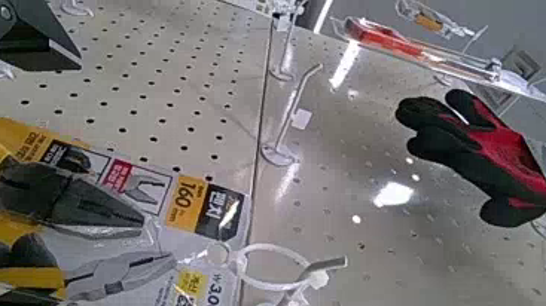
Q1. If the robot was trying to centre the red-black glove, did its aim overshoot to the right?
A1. no

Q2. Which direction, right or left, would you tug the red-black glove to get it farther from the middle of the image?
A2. right

